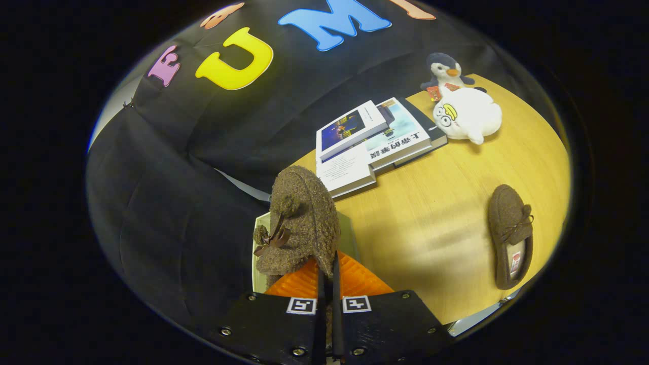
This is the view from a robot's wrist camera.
Input: Find the distance between the fuzzy brown slipper at (299, 223) and the camera.
Options: 132 mm | 287 mm
Output: 132 mm
Input: Compare the depth of the table at (436, 213) and the storage box at (348, 238). Which is farther?
Options: the table | the storage box
Output: the storage box
Input: Need depth of the spot at pixel (303, 272) from the camera.
Options: 71 mm | 101 mm | 146 mm
Output: 101 mm
Input: Tell me the depth offset from the spot at pixel (328, 260) to the spot at pixel (454, 167).
Options: 192 mm | 124 mm
Output: 192 mm
Input: For the spot at pixel (268, 134) and the spot at pixel (464, 140), which is farther from the camera?
Options: the spot at pixel (268, 134) | the spot at pixel (464, 140)
Output: the spot at pixel (268, 134)
